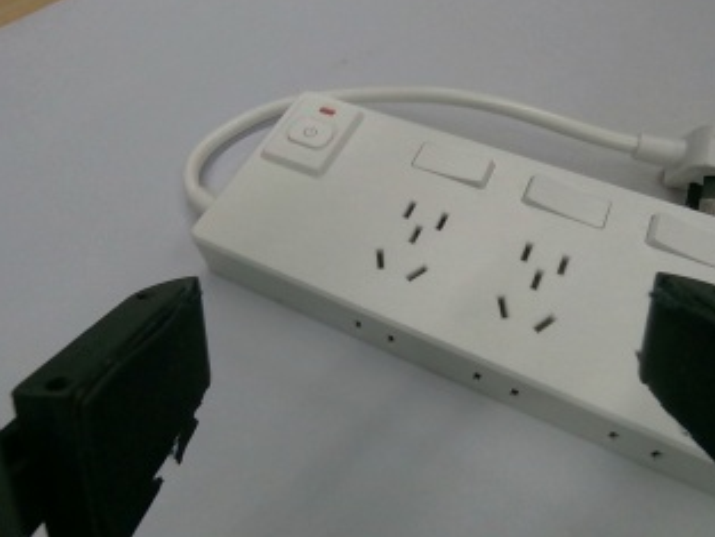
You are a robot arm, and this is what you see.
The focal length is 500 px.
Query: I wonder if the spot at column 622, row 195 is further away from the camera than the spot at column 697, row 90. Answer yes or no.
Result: no
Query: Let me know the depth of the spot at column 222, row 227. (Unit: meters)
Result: 0.184 m
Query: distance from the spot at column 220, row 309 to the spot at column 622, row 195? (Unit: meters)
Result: 0.157 m
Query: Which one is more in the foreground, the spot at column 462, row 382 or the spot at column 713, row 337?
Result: the spot at column 713, row 337
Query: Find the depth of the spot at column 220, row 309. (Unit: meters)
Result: 0.194 m
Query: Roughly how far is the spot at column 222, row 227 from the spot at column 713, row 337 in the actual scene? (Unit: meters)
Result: 0.154 m
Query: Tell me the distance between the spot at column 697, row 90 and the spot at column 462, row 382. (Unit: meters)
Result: 0.192 m
